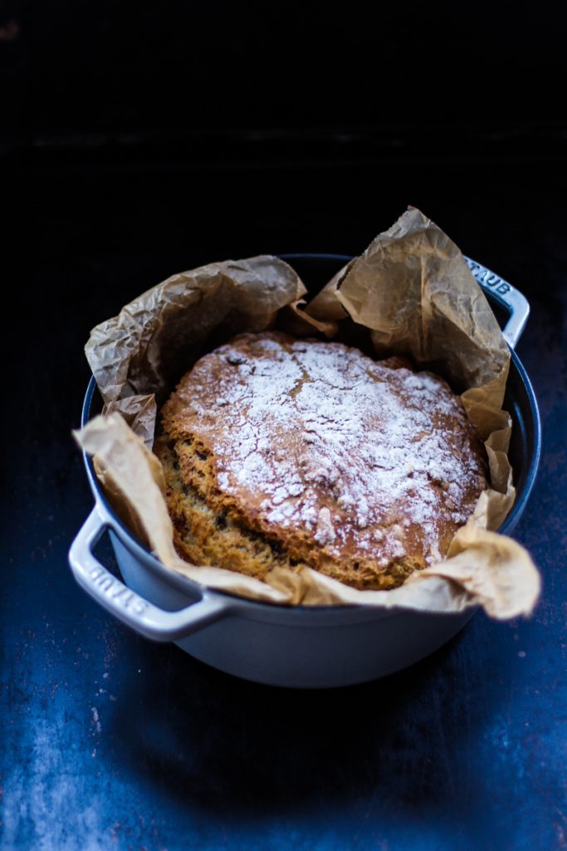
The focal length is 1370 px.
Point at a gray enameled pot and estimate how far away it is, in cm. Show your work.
Location: (280, 626)
Edge pixels: (157, 639), (538, 421)
Size in pixels = sqrt((538 - 157)**2 + (639 - 421)**2) = 439 px
Real size ~ 23.5 cm
Depth = focal length * real size / size in pixels = 1370 * 23.5 / 439 = 73.3 cm
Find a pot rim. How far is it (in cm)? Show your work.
Location: (298, 607)
Edge pixels: (114, 532), (540, 444)
Size in pixels = sqrt((540 - 114)**2 + (532 - 444)**2) = 435 px
Real size ~ 23.1 cm
Depth = focal length * real size / size in pixels = 1370 * 23.1 / 435 = 72.8 cm
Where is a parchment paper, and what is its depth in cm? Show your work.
Location: (354, 303)
Edge pixels: (92, 337), (506, 453)
Size in pixels = sqrt((506 - 92)**2 + (453 - 337)**2) = 430 px
Real size ~ 26.0 cm
Depth = focal length * real size / size in pixels = 1370 * 26.0 / 430 = 82.8 cm
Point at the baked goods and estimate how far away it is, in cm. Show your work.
Location: (315, 462)
Edge pixels: (157, 439), (486, 485)
Size in pixels = sqrt((486 - 157)**2 + (485 - 439)**2) = 332 px
Real size ~ 18.9 cm
Depth = focal length * real size / size in pixels = 1370 * 18.9 / 332 = 78.0 cm
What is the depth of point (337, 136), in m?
1.076
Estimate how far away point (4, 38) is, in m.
0.995
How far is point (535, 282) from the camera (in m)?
1.028
